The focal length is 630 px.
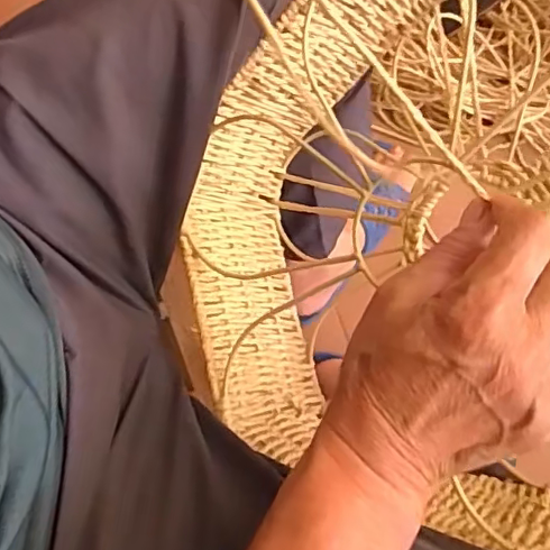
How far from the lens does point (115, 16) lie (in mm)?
381

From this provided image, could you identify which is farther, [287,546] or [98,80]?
[98,80]

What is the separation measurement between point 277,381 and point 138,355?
4.34 inches

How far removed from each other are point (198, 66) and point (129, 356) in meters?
0.19

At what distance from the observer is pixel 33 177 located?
1.278ft

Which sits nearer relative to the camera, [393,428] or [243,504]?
[393,428]

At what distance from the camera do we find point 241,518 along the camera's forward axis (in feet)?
1.17

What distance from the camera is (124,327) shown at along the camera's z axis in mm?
419

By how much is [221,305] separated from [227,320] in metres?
0.01

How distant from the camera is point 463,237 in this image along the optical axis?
1.016ft

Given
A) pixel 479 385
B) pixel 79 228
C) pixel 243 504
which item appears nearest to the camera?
pixel 479 385

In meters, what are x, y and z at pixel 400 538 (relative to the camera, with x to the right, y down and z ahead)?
(0.056, 0.116, 0.287)

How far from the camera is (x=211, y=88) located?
1.372 ft

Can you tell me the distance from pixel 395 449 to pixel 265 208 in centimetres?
28.4

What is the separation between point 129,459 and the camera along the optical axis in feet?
1.24

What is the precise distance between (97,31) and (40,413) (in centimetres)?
22.6

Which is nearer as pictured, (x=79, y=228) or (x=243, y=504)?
(x=243, y=504)

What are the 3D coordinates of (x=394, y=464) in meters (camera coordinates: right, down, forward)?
(0.054, 0.084, 0.287)

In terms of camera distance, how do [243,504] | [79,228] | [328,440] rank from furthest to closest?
1. [79,228]
2. [243,504]
3. [328,440]

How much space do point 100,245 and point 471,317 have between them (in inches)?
9.95

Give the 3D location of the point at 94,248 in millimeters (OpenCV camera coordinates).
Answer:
(-117, -18, 414)

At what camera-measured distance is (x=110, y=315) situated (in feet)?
1.35

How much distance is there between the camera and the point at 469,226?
1.028ft
